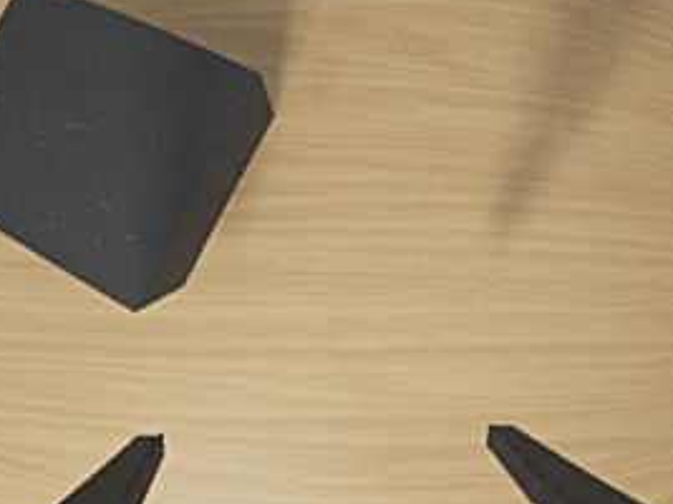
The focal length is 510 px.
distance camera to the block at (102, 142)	105 mm
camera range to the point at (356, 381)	160 mm
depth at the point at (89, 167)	105 mm
